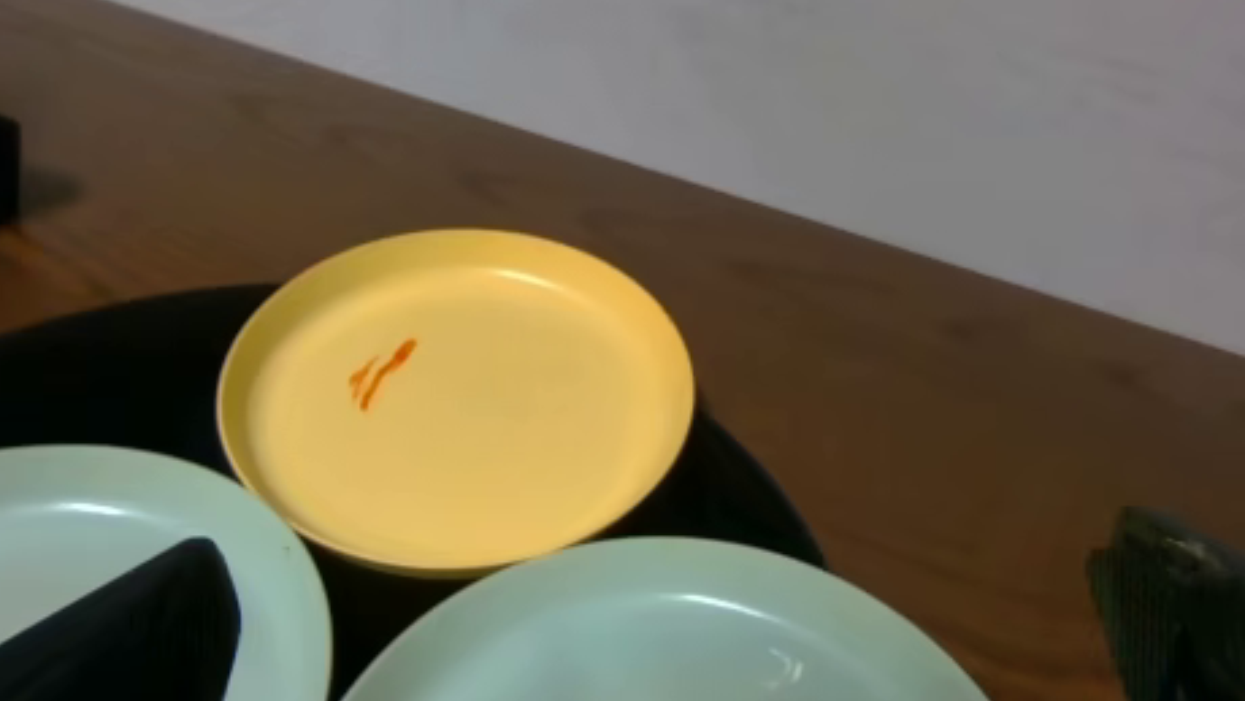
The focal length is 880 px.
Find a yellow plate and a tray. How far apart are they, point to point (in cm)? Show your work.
Yellow plate: pixel (461, 401), depth ≈ 35.5 cm
Tray: pixel (761, 480), depth ≈ 36.7 cm
Gap across the image ≈ 12.8 cm
Depth gap = 36.7 - 35.5 = 1.2 cm
Distance = √(gap across the image² + depth gap²) = √(12.8² + 1.2²) = 12.9 cm
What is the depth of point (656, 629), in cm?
27.7
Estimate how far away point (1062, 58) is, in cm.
50.9
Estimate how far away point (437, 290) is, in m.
0.40
